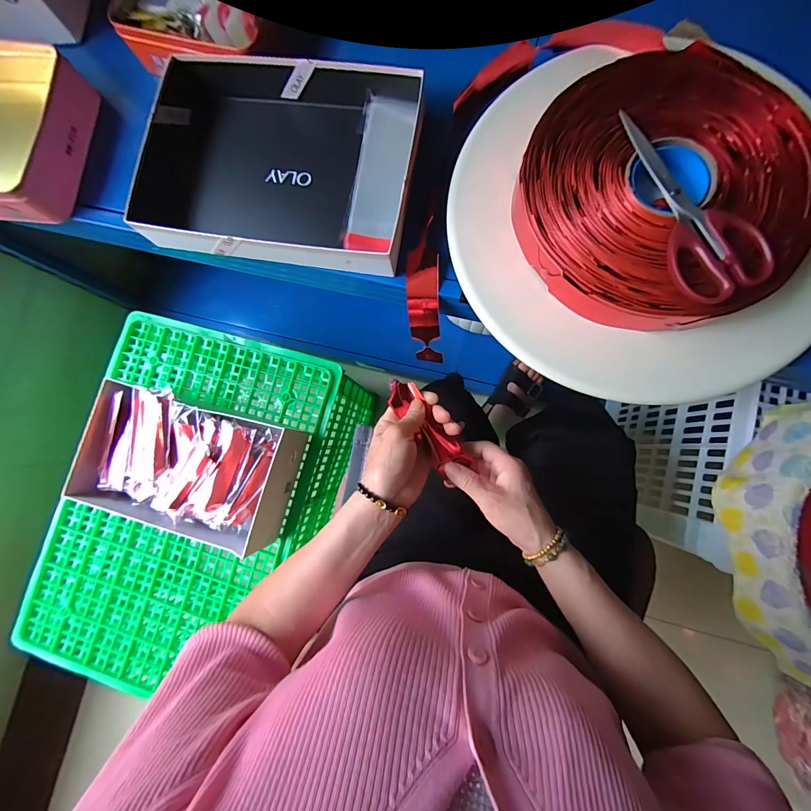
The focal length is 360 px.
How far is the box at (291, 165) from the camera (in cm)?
42.2
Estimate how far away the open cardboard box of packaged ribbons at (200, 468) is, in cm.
60.2
